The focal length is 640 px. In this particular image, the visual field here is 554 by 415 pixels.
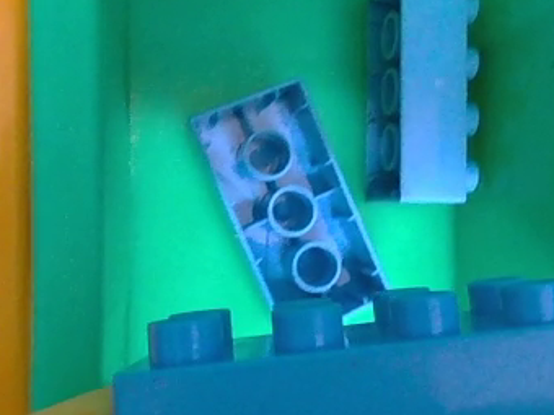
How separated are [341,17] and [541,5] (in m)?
0.063

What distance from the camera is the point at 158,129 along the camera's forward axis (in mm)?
181

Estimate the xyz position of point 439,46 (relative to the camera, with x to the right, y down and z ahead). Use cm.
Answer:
(4.3, -4.3, 16.3)

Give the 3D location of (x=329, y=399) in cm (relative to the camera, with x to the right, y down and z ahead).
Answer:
(0.6, 2.3, 7.6)

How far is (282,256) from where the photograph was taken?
0.560 feet

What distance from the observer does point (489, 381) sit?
3.00 inches

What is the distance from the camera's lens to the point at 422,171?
6.39 inches

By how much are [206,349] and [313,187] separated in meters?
0.097

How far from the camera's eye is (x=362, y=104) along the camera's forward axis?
190 mm

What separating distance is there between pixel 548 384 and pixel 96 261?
0.072 metres

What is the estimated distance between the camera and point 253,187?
17.5 centimetres

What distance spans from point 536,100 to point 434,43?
3.2cm

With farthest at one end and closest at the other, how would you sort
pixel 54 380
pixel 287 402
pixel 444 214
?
1. pixel 444 214
2. pixel 54 380
3. pixel 287 402

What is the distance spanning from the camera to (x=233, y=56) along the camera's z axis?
184mm

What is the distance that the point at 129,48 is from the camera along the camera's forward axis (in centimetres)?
17.8

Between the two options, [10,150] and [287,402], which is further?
[10,150]

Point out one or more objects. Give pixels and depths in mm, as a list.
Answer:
- green bin [70,160]: 106 mm
- blue brick [362,414]: 76 mm

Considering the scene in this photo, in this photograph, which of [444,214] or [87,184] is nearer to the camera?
[87,184]
